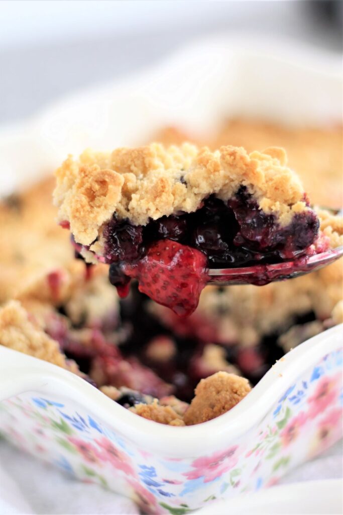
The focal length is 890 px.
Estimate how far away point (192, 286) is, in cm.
26.3
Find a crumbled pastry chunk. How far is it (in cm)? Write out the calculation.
Position in the image: (169, 184)
Opposite edges: (54, 194), (297, 176)
Span in the image = sqrt((297 - 54)^2 + (194 - 176)^2) = 244 px
True span: about 7.2 cm
Depth = focal length * true span / span in the image = 890 * 7.2 / 244 = 26.3 cm
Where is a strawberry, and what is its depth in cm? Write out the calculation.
Position in the image: (171, 275)
Opposite edges: (142, 258), (200, 293)
Span in the image = sqrt((200 - 142)^2 + (293 - 258)^2) = 68 px
True span: about 2.0 cm
Depth = focal length * true span / span in the image = 890 * 2.0 / 68 = 26.2 cm
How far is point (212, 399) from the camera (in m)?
0.262
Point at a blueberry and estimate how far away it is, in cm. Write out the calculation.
Position in the image: (122, 241)
Opposite edges: (121, 220), (123, 260)
Span in the image = sqrt((123 - 121)^2 + (260 - 220)^2) = 40 px
True span: about 1.2 cm
Depth = focal length * true span / span in the image = 890 * 1.2 / 40 = 26.7 cm
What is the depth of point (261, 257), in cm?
26.7
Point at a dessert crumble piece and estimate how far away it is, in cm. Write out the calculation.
Position in the image: (184, 215)
Opposite edges: (58, 215), (317, 217)
Span in the image = sqrt((317 - 58)^2 + (217 - 215)^2) = 259 px
True span: about 7.7 cm
Depth = focal length * true span / span in the image = 890 * 7.7 / 259 = 26.5 cm
